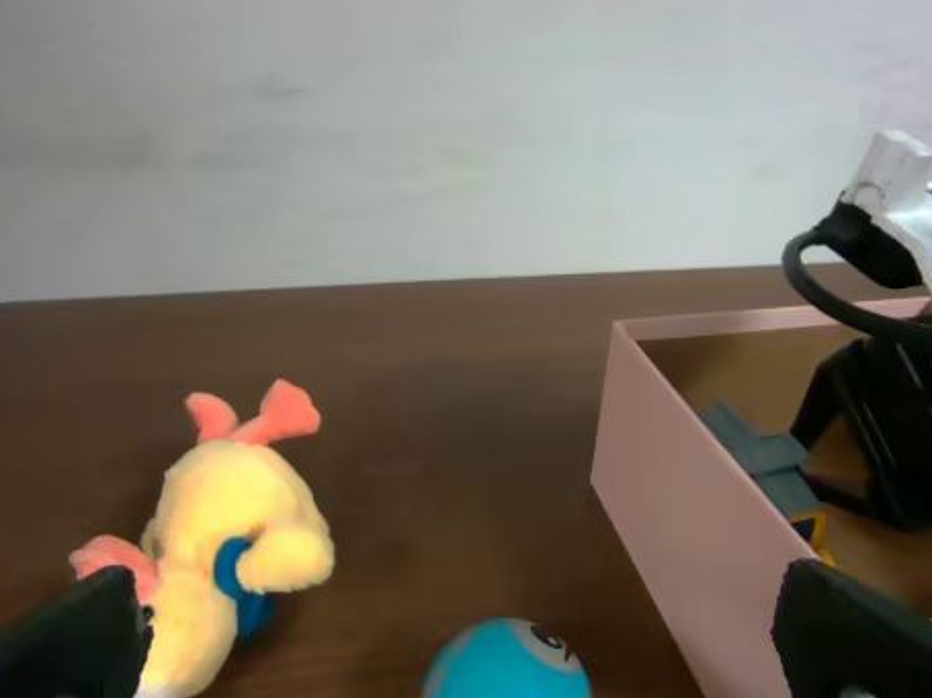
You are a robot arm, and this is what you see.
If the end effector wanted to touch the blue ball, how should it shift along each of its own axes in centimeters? Estimate: 1.3 centimetres right, 10.8 centimetres down and 7.2 centimetres forward.
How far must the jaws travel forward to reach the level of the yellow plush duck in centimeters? Close to 13.9 centimetres.
